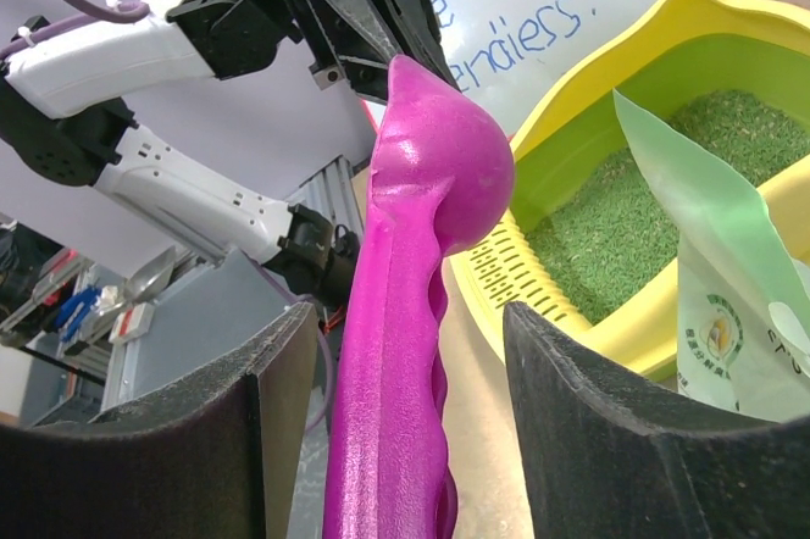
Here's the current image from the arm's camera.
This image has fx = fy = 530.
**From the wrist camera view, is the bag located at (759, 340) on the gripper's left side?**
No

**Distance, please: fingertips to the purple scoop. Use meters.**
Approx. 0.046m

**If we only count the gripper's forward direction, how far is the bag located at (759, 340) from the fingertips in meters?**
Approx. 0.038m

